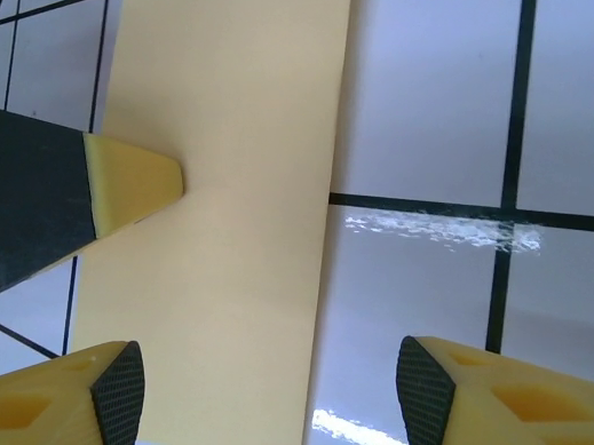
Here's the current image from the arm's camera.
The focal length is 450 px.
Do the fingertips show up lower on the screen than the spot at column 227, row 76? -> yes
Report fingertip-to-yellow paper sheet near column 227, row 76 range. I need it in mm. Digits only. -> 127
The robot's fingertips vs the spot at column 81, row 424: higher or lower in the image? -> higher
